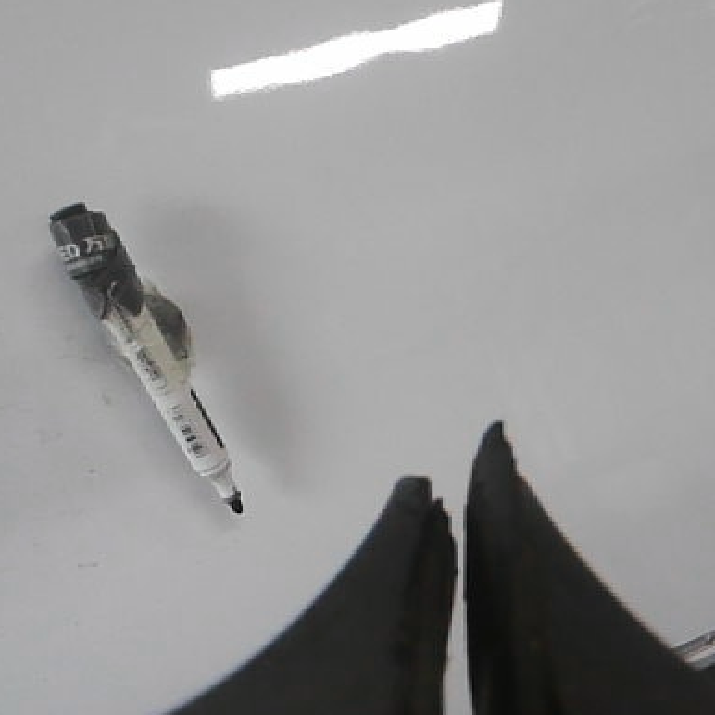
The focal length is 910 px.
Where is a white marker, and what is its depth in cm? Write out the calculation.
Pixel: (143, 323)
Edge pixels: (68, 206), (227, 454)
Size in the image = √((227 − 68)² + (454 − 206)²) = 295 px
Real size ≈ 11.3 cm
Distance from the camera = focal length × real size / size in the image = 910 × 11.3 / 295 = 34.9 cm
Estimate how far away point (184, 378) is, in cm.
35.2
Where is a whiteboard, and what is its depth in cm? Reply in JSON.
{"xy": [651, 221], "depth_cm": 42.0}
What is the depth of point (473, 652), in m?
0.104
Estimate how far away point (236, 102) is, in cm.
35.7
